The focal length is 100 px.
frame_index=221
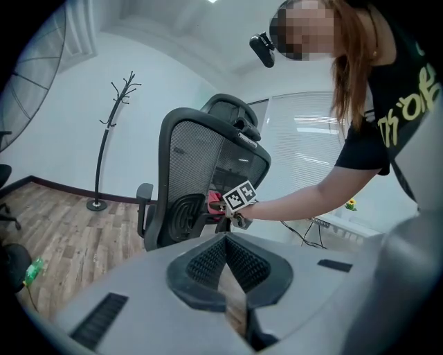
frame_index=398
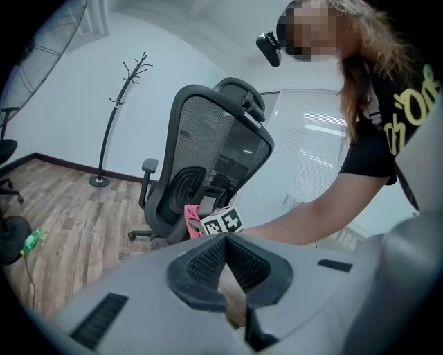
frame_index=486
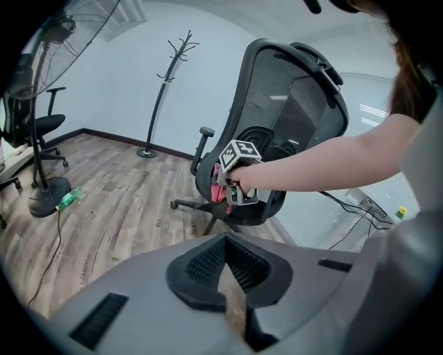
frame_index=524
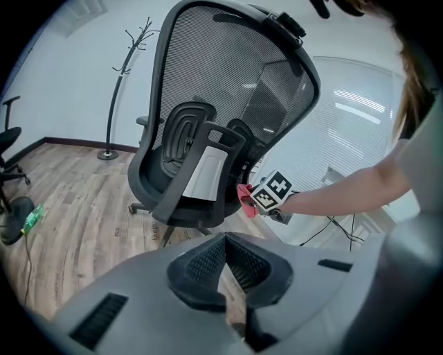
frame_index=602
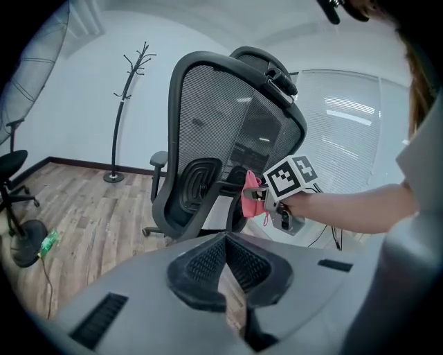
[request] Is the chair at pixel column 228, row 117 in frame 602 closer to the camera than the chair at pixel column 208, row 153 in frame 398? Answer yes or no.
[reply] Yes
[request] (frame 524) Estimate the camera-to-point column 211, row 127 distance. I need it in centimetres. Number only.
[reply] 21.2
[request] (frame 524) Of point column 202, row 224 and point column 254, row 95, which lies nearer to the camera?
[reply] point column 254, row 95
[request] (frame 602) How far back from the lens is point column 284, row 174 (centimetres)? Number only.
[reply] 17.1
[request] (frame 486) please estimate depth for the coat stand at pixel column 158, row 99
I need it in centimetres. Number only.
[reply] 103.9
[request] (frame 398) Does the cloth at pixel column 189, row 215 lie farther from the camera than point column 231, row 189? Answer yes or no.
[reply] No
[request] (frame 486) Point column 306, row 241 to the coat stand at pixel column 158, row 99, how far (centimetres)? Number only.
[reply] 245.1
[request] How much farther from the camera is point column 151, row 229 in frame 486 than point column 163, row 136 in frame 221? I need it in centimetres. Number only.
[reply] 28.5
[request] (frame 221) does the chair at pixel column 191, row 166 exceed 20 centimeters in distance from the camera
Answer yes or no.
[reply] Yes
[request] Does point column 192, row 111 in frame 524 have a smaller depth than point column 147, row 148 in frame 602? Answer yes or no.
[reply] Yes
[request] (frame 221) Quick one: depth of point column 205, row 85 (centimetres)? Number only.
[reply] 159.8
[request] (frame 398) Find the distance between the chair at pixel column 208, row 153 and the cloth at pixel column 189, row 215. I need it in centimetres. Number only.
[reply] 25.5
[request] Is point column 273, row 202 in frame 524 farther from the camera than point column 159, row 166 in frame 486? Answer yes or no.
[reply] No
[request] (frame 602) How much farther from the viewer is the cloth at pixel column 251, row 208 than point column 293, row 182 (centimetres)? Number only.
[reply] 13.8
